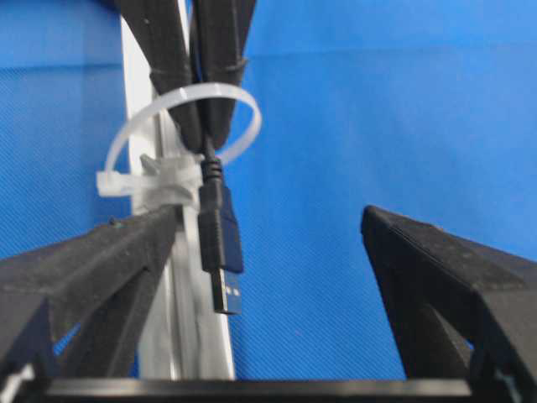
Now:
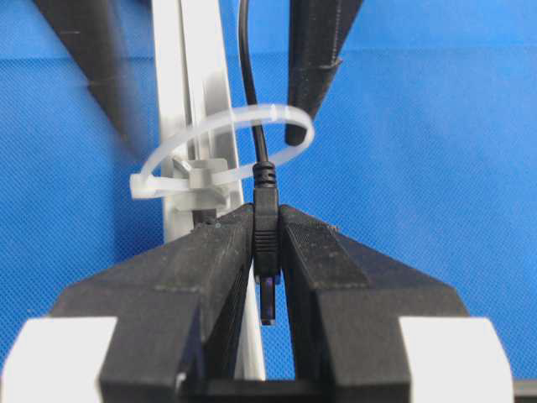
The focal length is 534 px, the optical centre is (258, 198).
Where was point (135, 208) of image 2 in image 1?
[109, 209]
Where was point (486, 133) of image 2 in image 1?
[459, 132]
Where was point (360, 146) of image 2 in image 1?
[334, 146]
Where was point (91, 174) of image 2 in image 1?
[67, 176]
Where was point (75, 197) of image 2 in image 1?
[50, 199]
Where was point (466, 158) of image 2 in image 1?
[438, 157]
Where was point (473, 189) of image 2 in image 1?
[446, 187]
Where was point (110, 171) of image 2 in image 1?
[85, 173]
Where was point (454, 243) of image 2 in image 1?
hidden
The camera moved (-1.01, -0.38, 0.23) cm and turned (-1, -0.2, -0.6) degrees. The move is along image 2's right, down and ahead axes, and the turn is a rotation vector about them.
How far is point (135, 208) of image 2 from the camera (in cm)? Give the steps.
Same point in image 1: (109, 209)
Lens distortion: small
Corrected for the turn = (109, 209) rotated by (1, 0.2, 0.6) degrees = (111, 198)
Shift in x = 111 - 135 = -24 px
Pixels from centre = 111 - 258 = -147 px
Depth = (focal length × move right - pixels from centre × move ahead) / shift = (534 × (-1.01) - (-147) × 0.23) / (-24) = (-539.34 - (-33.81)) / (-24) = -505.53 / (-24) = 21.1 cm
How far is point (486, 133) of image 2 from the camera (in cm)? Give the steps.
Same point in image 1: (459, 132)
Lens distortion: small
Corrected for the turn = (459, 132) rotated by (1, 0.2, 0.6) degrees = (462, 125)
Shift in x = 462 - 486 = -24 px
Pixels from centre = 462 - 258 = 204 px
Depth = (focal length × move right - pixels from centre × move ahead) / shift = (534 × (-1.01) - 204 × 0.23) / (-24) = (-539.34 - 46.92) / (-24) = -586.26 / (-24) = 24.4 cm
